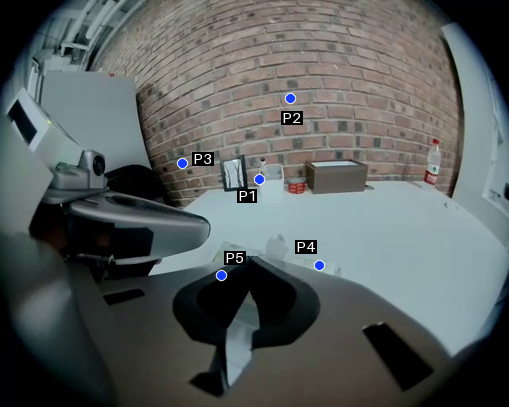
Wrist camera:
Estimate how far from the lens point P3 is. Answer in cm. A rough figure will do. approximately 57 centimeters
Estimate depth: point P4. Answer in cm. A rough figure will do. approximately 13 centimeters
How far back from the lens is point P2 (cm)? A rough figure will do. approximately 36 centimeters
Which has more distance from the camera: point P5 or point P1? point P1
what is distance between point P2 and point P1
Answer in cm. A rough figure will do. approximately 33 centimeters
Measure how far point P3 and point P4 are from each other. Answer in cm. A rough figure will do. approximately 70 centimeters
